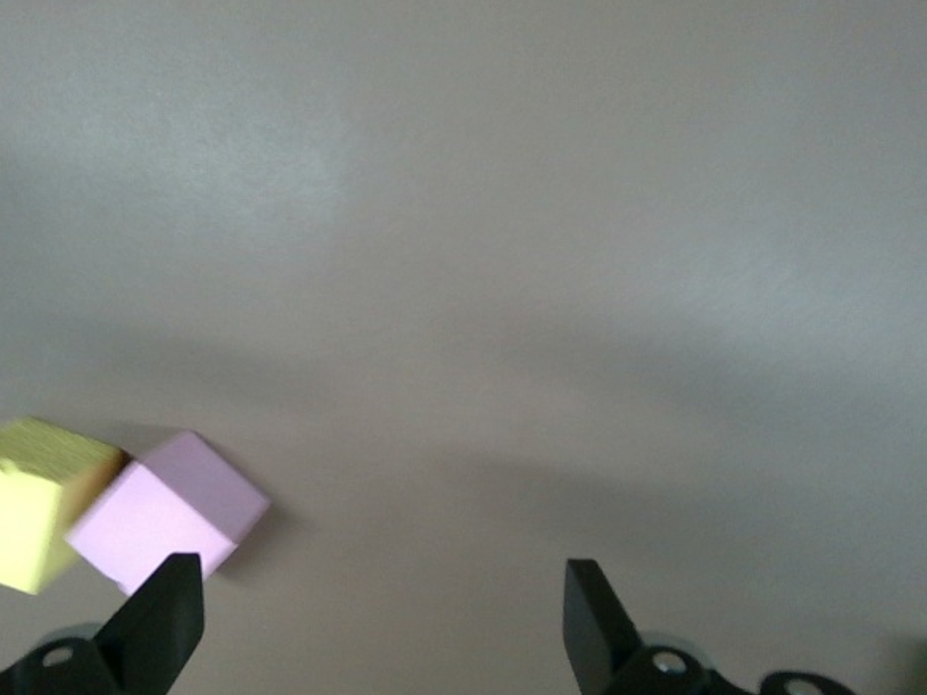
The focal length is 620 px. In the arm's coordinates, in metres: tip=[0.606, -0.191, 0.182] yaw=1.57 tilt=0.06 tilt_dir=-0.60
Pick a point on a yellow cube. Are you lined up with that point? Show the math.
Yellow cube: at (5, 503)
Spot straight below the gripper: (415, 423)
Error right in the picture: about -0.204 m
Error up in the picture: about -0.024 m
Picture right, in the arm's axes = (cos(yaw), sin(yaw)) = (cos(1.57), sin(1.57)) = (0.001, 1.000)
Picture up, in the arm's axes = (-sin(yaw), cos(yaw)) = (-1.000, 0.001)
Move = error right * picture right + error up * picture up = -0.204 * (0.001, 1.000) + (-0.024) * (-1.000, 0.001) = (0.024, -0.204) m
Goal = tip + move = (0.606, -0.191) + (0.024, -0.204) = (0.630, -0.395) m
Distance to move = sqrt(0.024^2 + (-0.204)^2) = 0.205 m
Lined up (within 0.02 m)? 0.205 >= 0.02, so no
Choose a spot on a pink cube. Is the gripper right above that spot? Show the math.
Pink cube: at (167, 511)
Spot straight below the gripper: (415, 423)
Error right in the picture: about -0.120 m
Error up in the picture: about -0.028 m
Picture right, in the arm's axes = (cos(yaw), sin(yaw)) = (cos(1.57), sin(1.57)) = (0.001, 1.000)
Picture up, in the arm's axes = (-sin(yaw), cos(yaw)) = (-1.000, 0.001)
Move = error right * picture right + error up * picture up = -0.120 * (0.001, 1.000) + (-0.028) * (-1.000, 0.001) = (0.028, -0.120) m
Goal = tip + move = (0.606, -0.191) + (0.028, -0.120) = (0.634, -0.311) m
Distance to move = sqrt(0.028^2 + (-0.120)^2) = 0.123 m
Lined up (within 0.02 m)? 0.123 >= 0.02, so no
